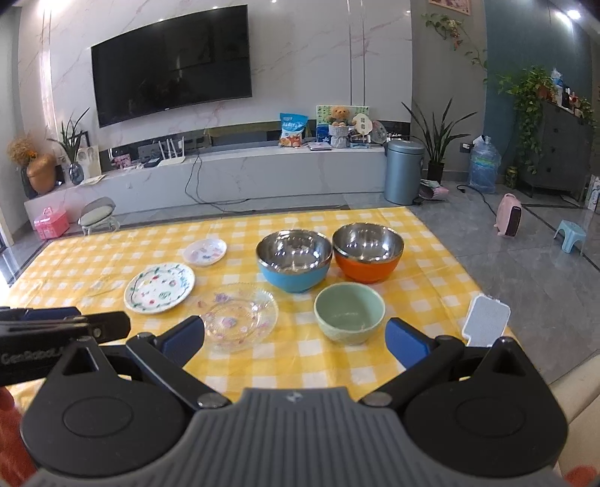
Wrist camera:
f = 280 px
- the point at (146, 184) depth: 1.8 m.
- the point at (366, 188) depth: 1.9 m.
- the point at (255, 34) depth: 1.5 m.
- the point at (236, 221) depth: 0.7 m.
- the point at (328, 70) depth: 1.7 m.
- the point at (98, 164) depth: 1.8 m.
